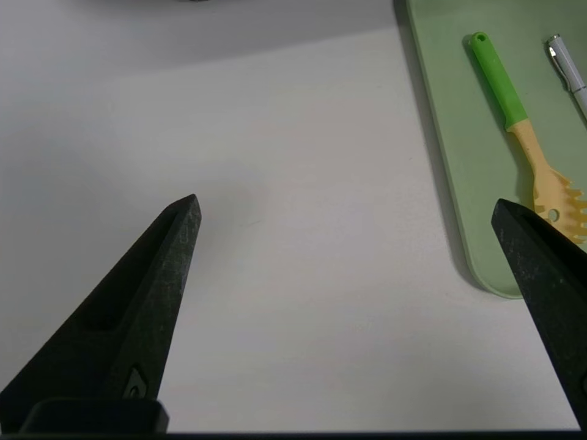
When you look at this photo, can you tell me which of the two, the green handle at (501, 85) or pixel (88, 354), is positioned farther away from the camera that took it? The green handle at (501, 85).
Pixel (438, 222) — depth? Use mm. About 291 millimetres.
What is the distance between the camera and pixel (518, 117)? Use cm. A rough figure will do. About 28 centimetres.
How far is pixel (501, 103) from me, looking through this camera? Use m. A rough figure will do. About 0.29 metres.
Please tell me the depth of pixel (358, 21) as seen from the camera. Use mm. About 307 millimetres.
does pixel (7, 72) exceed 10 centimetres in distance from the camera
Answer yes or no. Yes.
